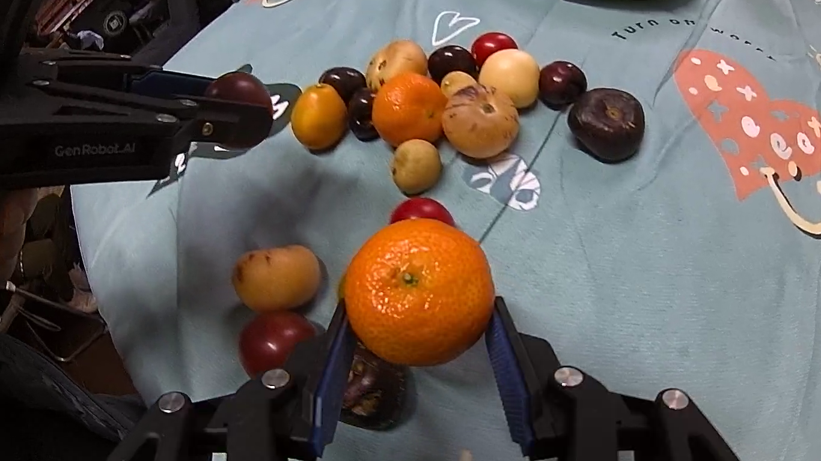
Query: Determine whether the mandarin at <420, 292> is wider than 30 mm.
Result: Yes
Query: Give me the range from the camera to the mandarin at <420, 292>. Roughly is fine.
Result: ~96 mm
